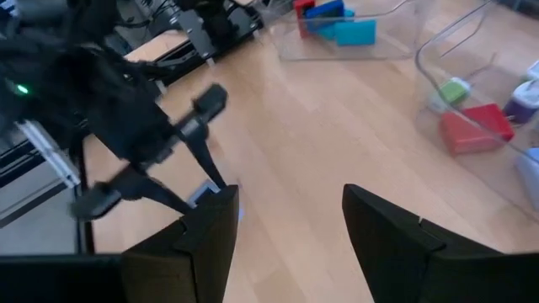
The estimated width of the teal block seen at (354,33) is 3.5 centimeters.
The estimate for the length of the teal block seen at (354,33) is 6.2 centimeters.
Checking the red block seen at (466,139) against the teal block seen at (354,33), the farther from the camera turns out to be the teal block.
